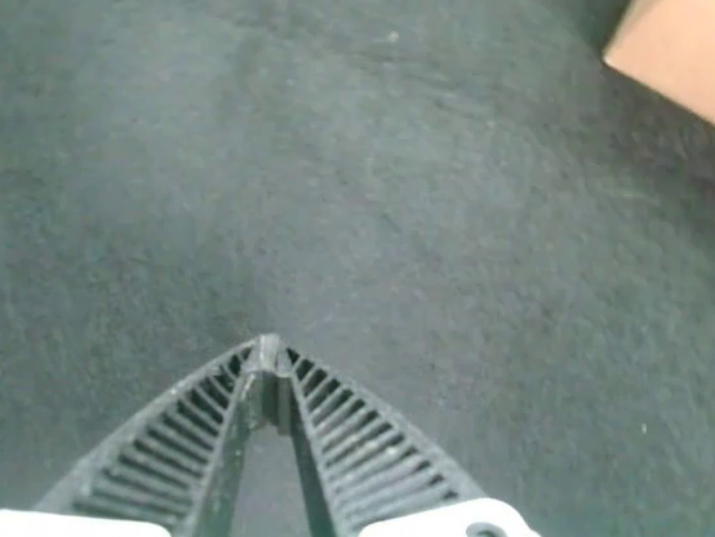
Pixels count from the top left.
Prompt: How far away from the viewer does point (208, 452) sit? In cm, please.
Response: Approximately 9.1 centimetres.

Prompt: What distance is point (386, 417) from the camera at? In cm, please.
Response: That's 9.7 centimetres.

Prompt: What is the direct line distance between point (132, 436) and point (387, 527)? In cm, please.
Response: I get 4.2 centimetres.

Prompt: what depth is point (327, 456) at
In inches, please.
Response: 3.6 inches from the camera.

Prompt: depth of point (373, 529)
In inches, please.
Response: That's 3.0 inches.

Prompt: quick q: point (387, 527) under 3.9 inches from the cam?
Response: Yes

